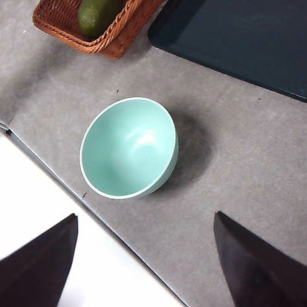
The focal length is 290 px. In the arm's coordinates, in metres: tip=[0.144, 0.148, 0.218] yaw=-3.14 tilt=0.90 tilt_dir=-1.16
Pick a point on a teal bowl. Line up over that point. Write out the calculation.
Teal bowl: at (128, 147)
Where the gripper would land: (235, 260)
Gap right in the image ≈ -0.117 m
Gap up in the image ≈ 0.140 m
Image right, in the arm's axes = (cos(yaw), sin(yaw)) = (cos(-3.14), sin(-3.14)) = (-1.000, -0.002)
Image up, in the arm's axes = (-sin(yaw), cos(yaw)) = (0.002, -1.000)
Move = gap right × image right + gap up × image up = -0.117 × (-1.000, -0.002) + 0.140 × (0.002, -1.000) = (0.117, -0.140) m
Goal = tip + move = (0.144, 0.148) + (0.117, -0.140) = (0.261, 0.008) m
Length of the move = √(0.117² + (-0.140)²) = 0.182 m
Lined up already (within 0.02 m)? 0.182 ≥ 0.02, so no
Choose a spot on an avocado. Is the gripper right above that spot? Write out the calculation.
Avocado: at (96, 14)
Where the gripper would land: (235, 260)
Gap right in the image ≈ -0.148 m
Gap up in the image ≈ 0.342 m
Image right, in the arm's axes = (cos(yaw), sin(yaw)) = (cos(-3.14), sin(-3.14)) = (-1.000, -0.002)
Image up, in the arm's axes = (-sin(yaw), cos(yaw)) = (0.002, -1.000)
Move = gap right × image right + gap up × image up = -0.148 × (-1.000, -0.002) + 0.342 × (0.002, -1.000) = (0.149, -0.342) m
Goal = tip + move = (0.144, 0.148) + (0.149, -0.342) = (0.293, -0.194) m
Length of the move = √(0.149² + (-0.342)²) = 0.373 m
Lined up (within 0.02 m)? 0.373 ≥ 0.02, so no
